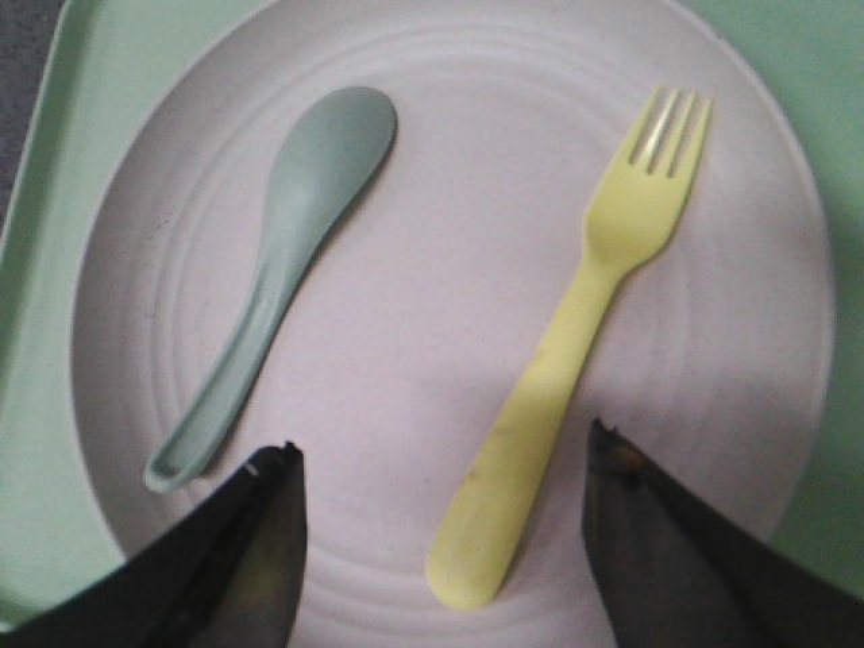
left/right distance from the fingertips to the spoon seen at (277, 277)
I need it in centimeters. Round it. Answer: 5 to the left
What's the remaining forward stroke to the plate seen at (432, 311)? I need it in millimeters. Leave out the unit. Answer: 103
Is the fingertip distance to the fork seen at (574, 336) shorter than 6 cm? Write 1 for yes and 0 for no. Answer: 0
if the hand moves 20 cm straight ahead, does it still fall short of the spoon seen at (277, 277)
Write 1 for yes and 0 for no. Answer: 0
